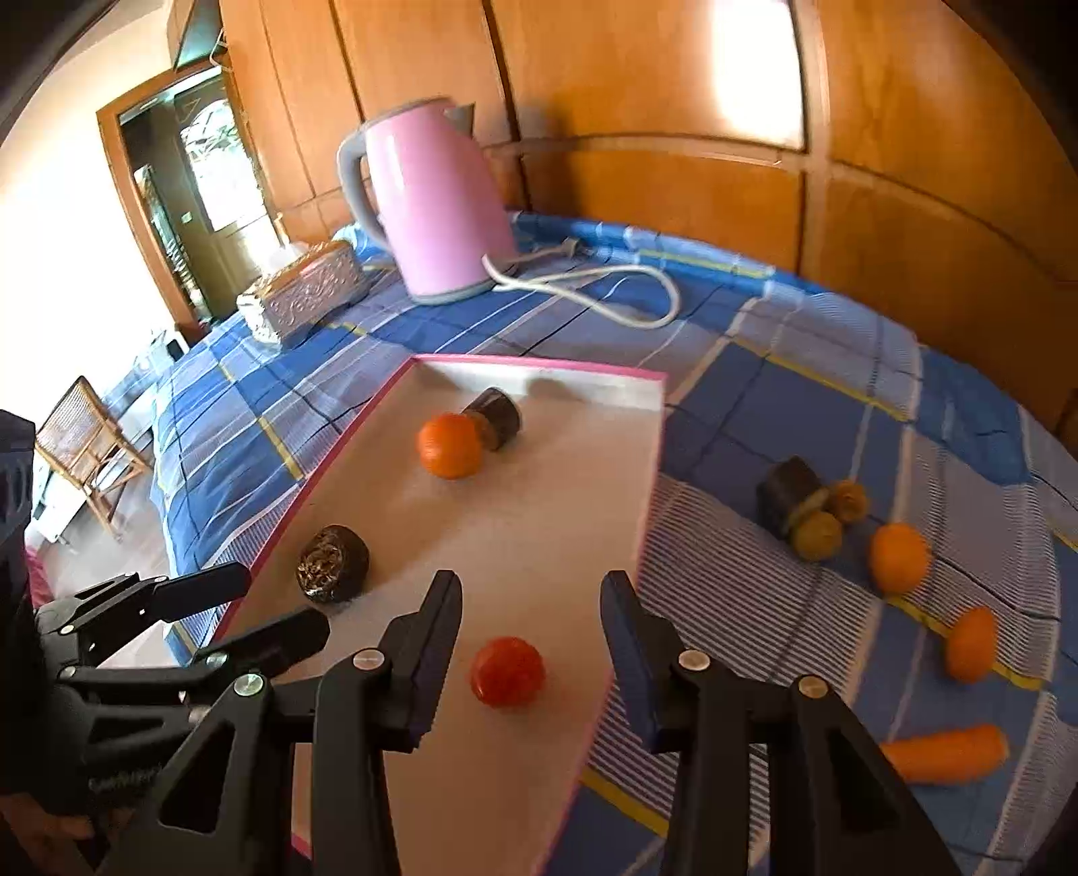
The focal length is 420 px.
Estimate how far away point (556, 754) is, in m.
0.14
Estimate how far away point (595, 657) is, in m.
0.16
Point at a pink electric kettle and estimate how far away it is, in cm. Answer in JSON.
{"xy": [443, 217], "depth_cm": 37.3}
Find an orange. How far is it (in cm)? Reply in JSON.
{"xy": [447, 442], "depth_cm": 22.9}
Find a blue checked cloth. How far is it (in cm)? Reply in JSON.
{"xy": [776, 366], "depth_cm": 28.0}
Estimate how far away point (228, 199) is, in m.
2.26
